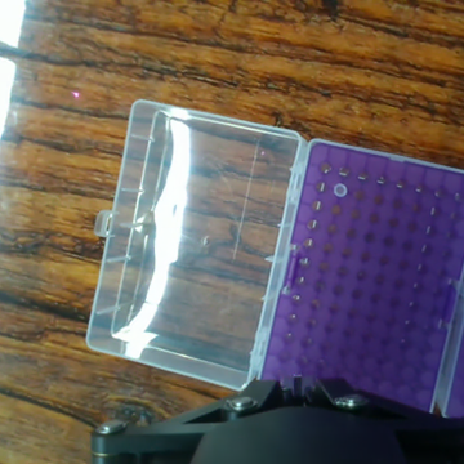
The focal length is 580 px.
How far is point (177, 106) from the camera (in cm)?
30.4
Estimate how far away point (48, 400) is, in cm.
31.4
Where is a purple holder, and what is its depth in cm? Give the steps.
Position in the image: (387, 210)
Edges: (290, 258), (456, 294)
Span in pixels = √((456 - 290)² + (294 - 258)²) = 170 px
True span ≈ 7.8 cm
Distance = focal length × true span / span in pixels = 580 × 7.8 / 170 = 26.6 cm
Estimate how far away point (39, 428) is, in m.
0.32
